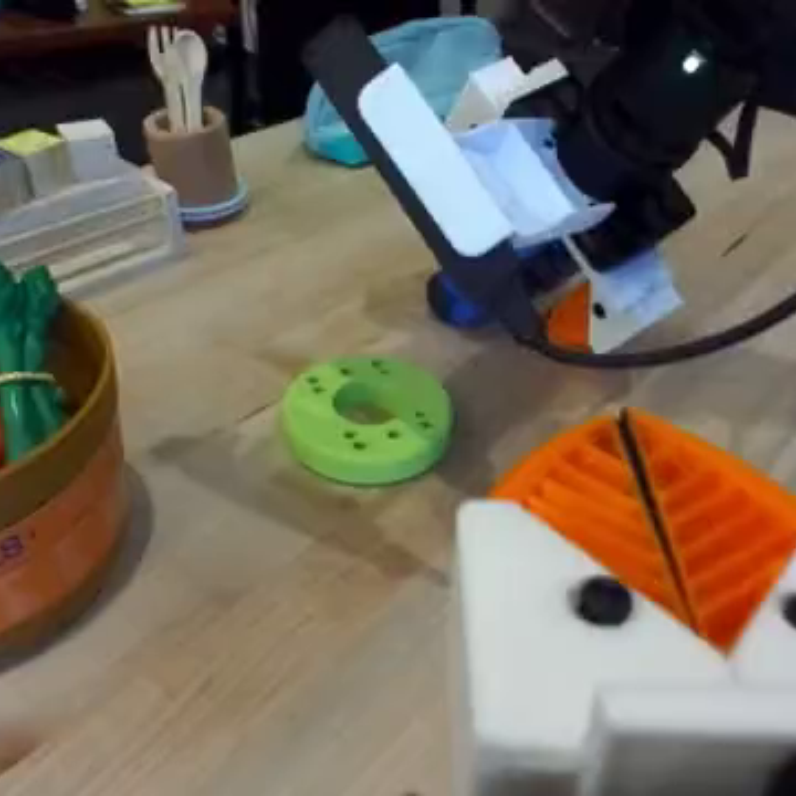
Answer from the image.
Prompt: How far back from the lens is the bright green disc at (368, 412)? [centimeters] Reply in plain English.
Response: From the viewpoint of this photo, the bright green disc at (368, 412) is 43.4cm away.

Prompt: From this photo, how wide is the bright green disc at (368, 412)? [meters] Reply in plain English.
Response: The real width of the bright green disc at (368, 412) is roughly 0.086m.

